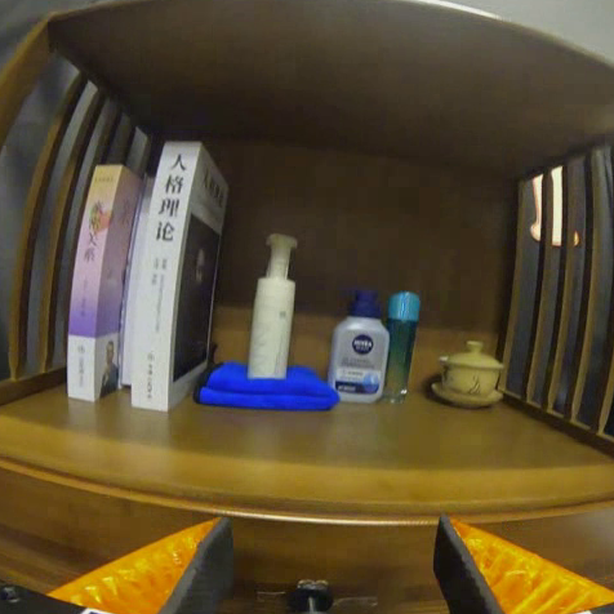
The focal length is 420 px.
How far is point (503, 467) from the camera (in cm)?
28.8
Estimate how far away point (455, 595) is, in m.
0.107
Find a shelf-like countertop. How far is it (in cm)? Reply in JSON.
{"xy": [299, 446], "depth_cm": 29.8}
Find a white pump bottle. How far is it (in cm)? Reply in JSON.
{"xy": [272, 310], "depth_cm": 43.5}
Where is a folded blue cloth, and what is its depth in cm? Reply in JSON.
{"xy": [266, 386], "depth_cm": 38.9}
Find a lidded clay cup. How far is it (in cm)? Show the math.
Location: (468, 376)
Edges: (440, 371), (502, 377)
Apparent size = √((502 - 440)² + (377 - 371)²) = 62 px
True size ≈ 7.7 cm
Distance = focal length × true size / apparent size = 420 × 7.7 / 62 = 52.2 cm
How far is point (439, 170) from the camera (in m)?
0.555
